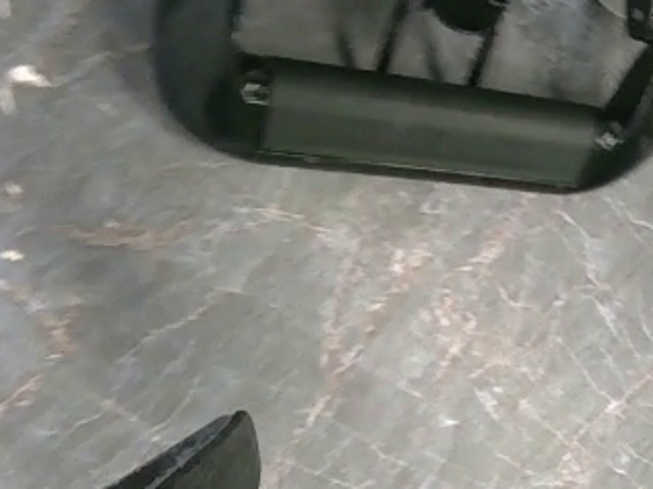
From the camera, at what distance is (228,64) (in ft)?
0.693

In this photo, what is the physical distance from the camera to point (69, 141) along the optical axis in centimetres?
23.3

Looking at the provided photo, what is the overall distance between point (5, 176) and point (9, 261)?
0.066 ft

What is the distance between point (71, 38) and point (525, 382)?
0.154m

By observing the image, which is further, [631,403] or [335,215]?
[631,403]

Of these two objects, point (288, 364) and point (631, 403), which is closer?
point (288, 364)

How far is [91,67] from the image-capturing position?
233 millimetres

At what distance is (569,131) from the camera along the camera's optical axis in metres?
0.236

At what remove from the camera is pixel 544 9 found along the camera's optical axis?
25.9cm

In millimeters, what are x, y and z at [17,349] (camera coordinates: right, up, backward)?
(-74, -26, -233)

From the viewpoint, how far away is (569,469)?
0.891ft

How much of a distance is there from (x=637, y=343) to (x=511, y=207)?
63 mm

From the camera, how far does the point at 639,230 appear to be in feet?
0.890

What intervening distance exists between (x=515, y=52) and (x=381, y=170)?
0.058m

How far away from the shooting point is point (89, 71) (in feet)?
0.765

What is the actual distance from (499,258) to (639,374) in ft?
0.210

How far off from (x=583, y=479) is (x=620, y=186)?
0.094m

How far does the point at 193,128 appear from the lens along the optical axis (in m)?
0.224

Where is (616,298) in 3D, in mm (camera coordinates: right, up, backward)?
(91, -17, -271)

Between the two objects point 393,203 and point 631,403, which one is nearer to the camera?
point 393,203

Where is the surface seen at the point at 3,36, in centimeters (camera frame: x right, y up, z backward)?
(-7.3, 4.8, -22.8)
